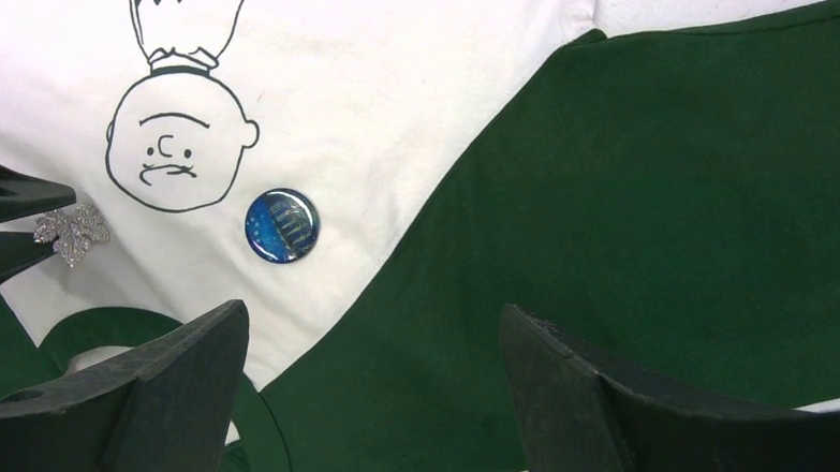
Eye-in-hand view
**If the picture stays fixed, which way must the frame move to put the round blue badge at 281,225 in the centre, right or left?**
left

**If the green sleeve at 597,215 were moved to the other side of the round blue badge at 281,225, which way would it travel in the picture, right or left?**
left

